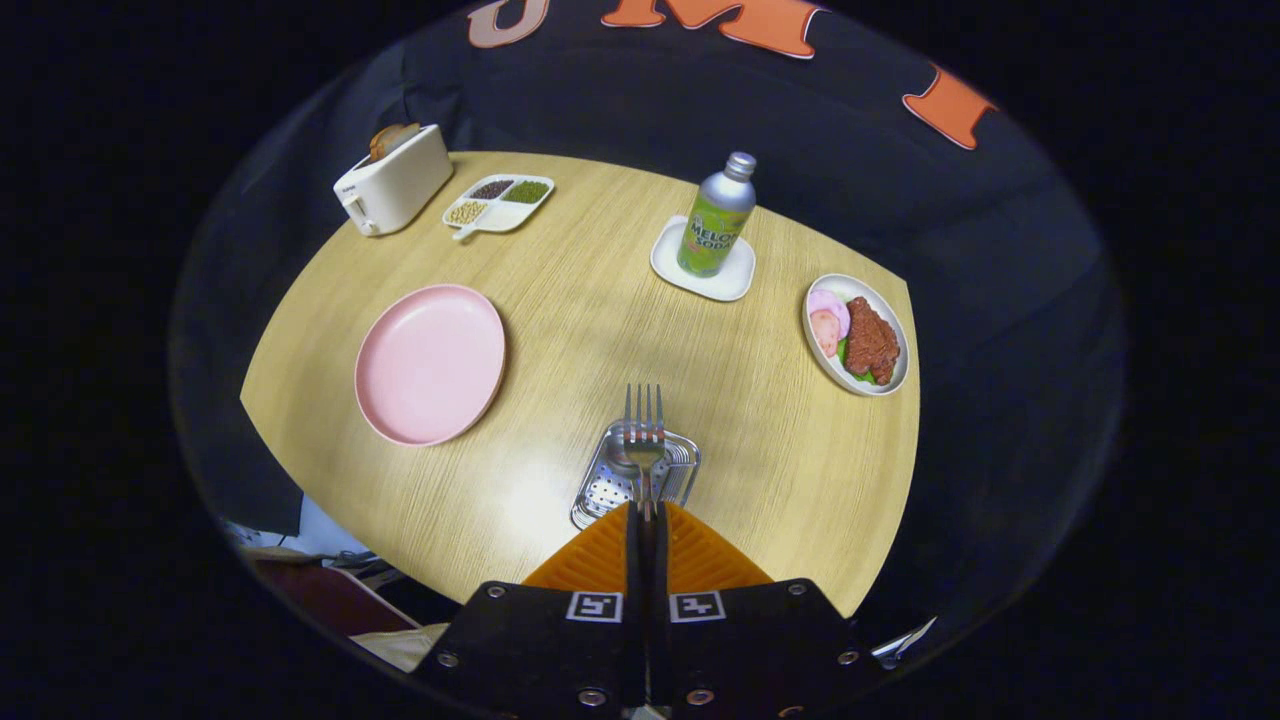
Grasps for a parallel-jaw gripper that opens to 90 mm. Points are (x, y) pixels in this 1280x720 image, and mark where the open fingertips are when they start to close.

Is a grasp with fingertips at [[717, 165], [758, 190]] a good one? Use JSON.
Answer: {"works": true}

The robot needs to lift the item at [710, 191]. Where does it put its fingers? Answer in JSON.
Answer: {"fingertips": [[700, 177], [773, 189]]}

